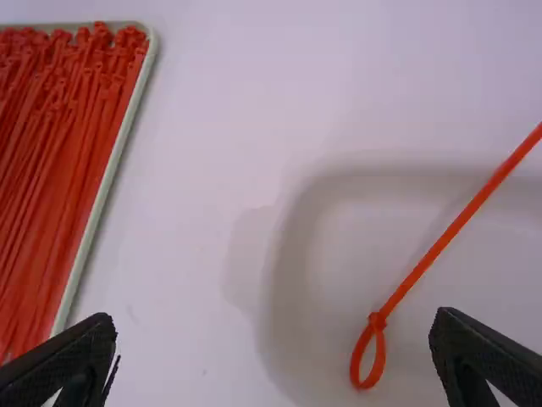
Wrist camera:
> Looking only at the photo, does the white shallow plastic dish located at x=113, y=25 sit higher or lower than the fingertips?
higher
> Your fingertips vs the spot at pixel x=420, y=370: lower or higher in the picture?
higher
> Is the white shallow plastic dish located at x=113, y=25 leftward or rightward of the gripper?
left
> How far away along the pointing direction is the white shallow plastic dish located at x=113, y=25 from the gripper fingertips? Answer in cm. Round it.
around 30 cm
